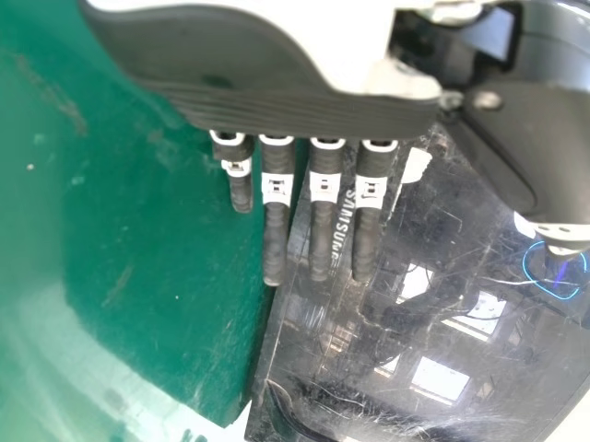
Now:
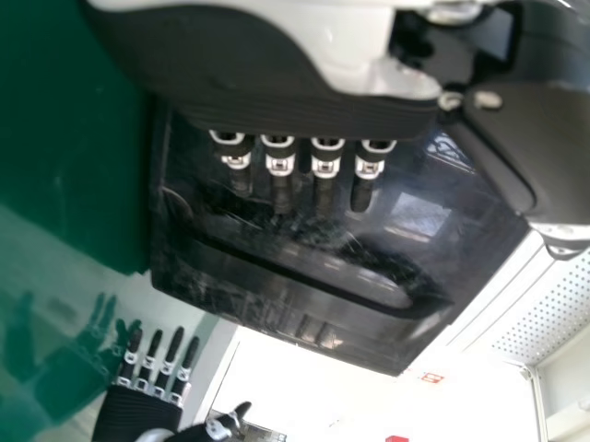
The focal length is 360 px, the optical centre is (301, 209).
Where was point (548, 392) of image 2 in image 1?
out of view
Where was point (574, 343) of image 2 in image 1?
out of view
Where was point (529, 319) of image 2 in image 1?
out of view
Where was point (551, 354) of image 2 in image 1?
out of view
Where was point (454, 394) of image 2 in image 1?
out of view
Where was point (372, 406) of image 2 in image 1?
out of view
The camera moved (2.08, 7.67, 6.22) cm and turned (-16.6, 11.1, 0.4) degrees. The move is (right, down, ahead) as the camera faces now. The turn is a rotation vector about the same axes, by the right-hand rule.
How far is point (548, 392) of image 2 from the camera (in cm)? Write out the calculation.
In image 1: out of view, so can't triangulate
Depth: about 68.8 cm
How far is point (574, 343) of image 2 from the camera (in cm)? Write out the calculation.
In image 1: out of view, so can't triangulate
Depth: about 67.5 cm
